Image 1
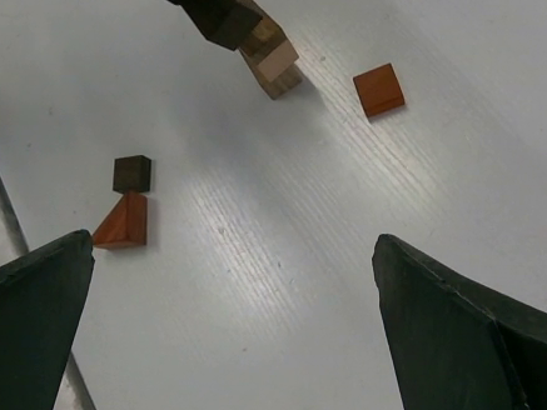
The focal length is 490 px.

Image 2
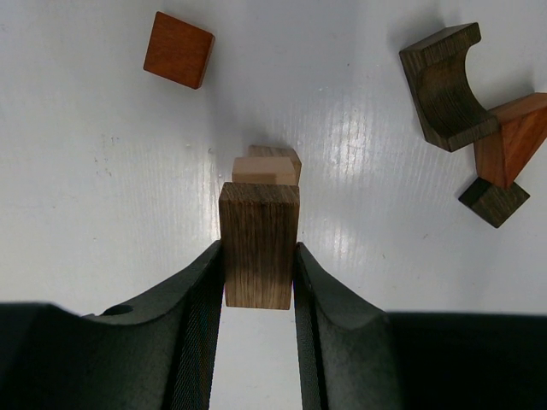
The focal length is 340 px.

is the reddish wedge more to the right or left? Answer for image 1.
Left
